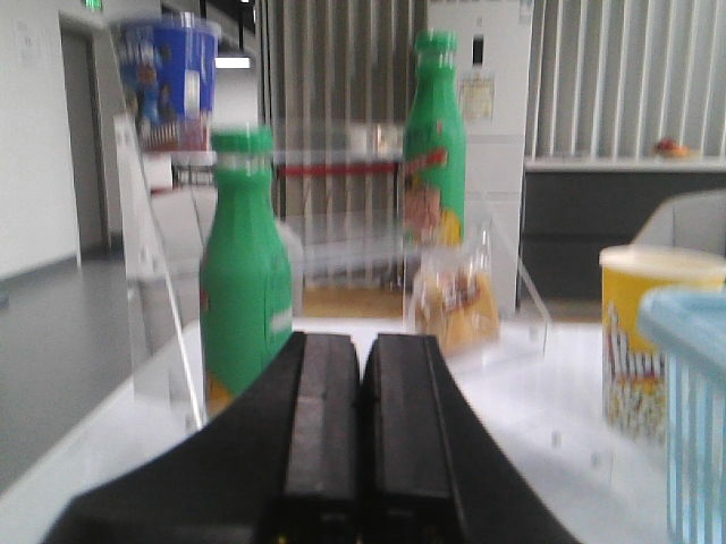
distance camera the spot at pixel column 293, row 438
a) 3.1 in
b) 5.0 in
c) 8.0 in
a)
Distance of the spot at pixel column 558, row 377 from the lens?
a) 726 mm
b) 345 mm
a)
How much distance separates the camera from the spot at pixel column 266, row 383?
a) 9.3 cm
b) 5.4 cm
a)
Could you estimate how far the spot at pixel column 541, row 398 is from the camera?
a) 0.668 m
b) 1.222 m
a)
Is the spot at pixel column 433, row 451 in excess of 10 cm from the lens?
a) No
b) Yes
a)
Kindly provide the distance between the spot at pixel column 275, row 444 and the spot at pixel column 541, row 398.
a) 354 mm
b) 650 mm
b)
